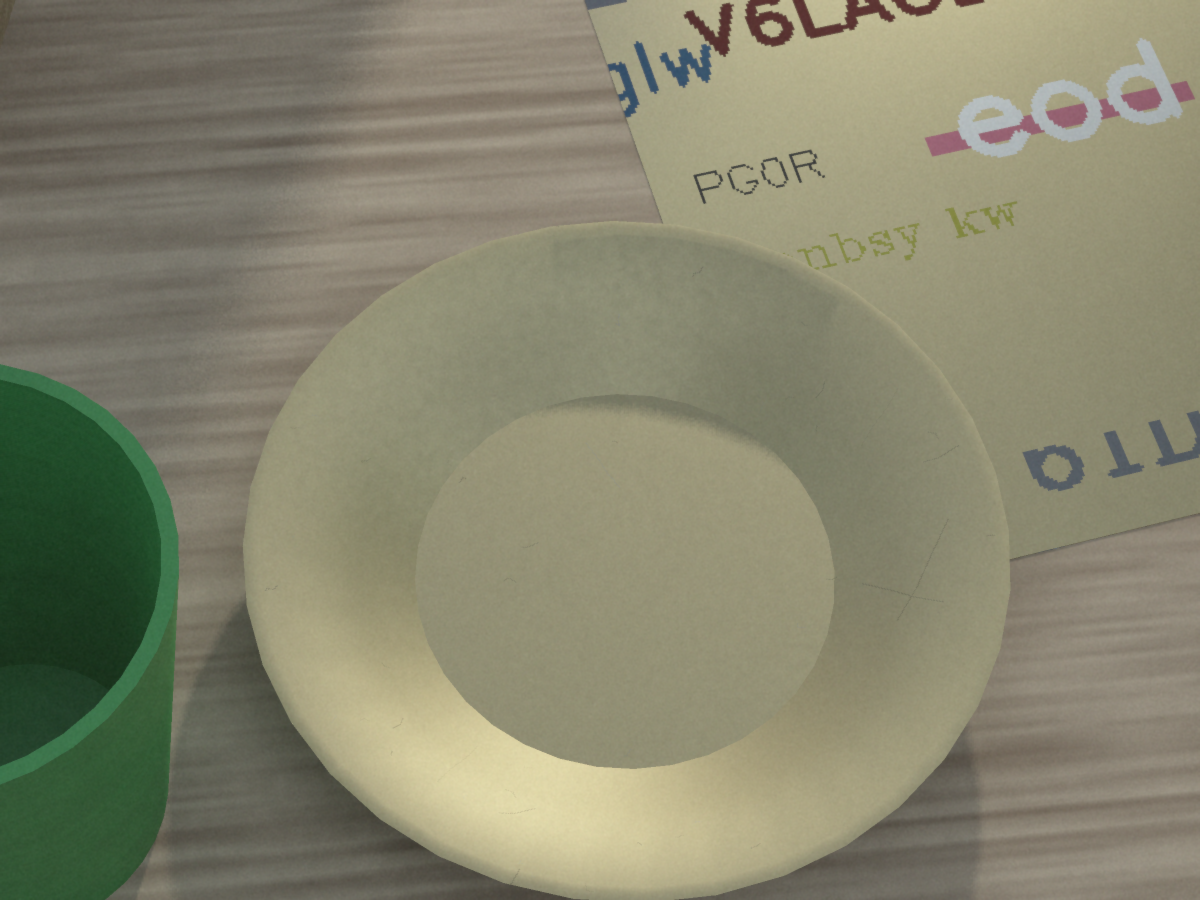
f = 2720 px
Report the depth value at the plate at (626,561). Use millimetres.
567
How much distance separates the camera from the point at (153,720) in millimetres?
478
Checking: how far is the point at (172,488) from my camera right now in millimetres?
577
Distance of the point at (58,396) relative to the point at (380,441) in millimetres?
107
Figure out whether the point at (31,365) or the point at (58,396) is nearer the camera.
point at (58,396)
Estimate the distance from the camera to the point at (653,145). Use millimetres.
625
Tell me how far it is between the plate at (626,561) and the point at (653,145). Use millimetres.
110
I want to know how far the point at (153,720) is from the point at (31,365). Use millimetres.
139
